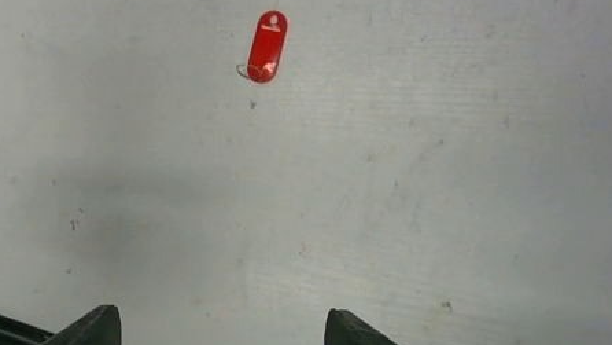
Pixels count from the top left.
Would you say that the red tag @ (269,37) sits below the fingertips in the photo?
No.
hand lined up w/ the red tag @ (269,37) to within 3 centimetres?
no
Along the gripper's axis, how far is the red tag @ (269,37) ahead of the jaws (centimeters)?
Around 27.0 centimetres forward.
